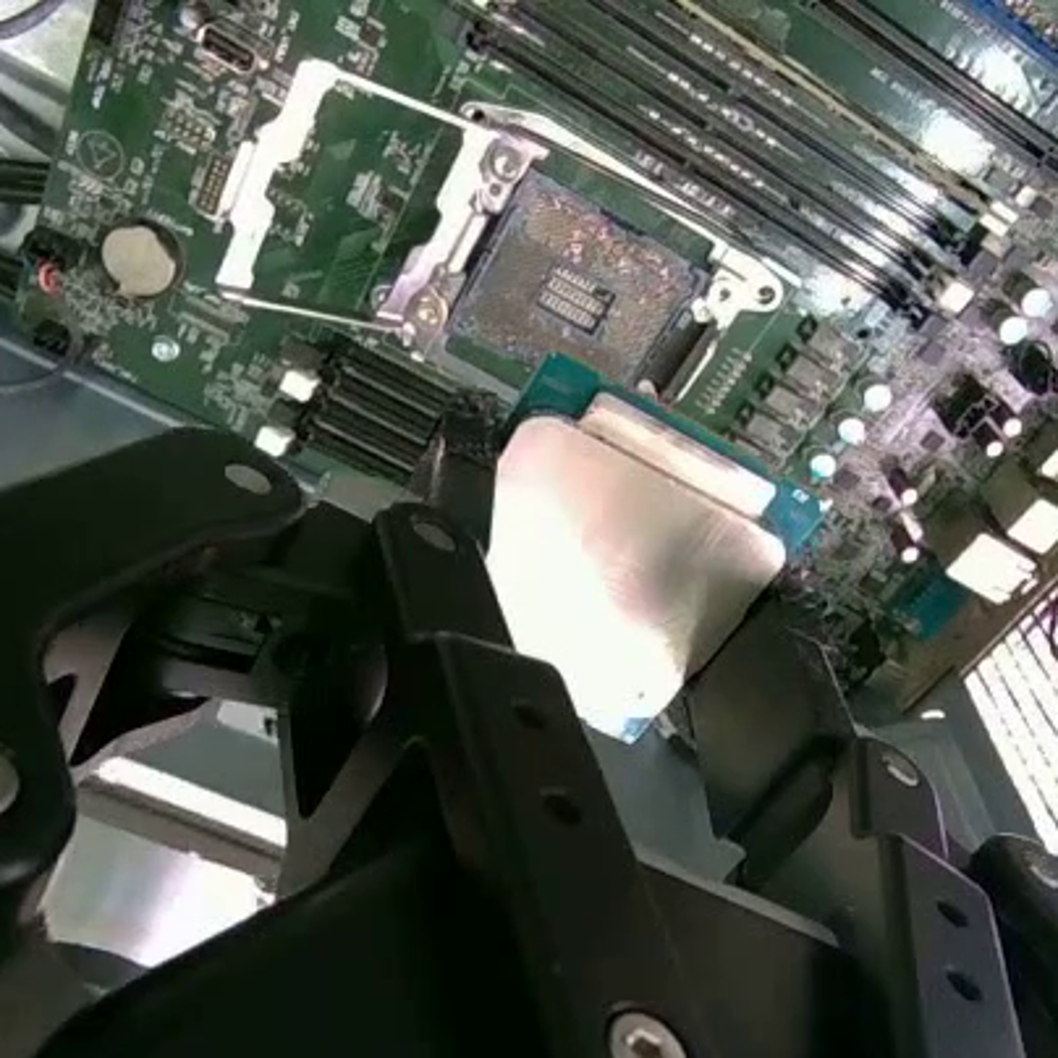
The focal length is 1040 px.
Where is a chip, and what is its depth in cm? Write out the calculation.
Position in the image: (572, 281)
Opposite edges: (488, 251), (659, 342)
Size in pixels = sqrt((659 - 488)^2 + (342 - 251)^2) = 194 px
Actual size: about 5.6 cm
Depth = focal length * actual size / size in pixels = 1040 * 5.6 / 194 = 30.0 cm
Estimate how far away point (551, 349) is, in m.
0.305
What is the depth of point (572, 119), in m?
0.271
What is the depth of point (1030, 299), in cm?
28.9
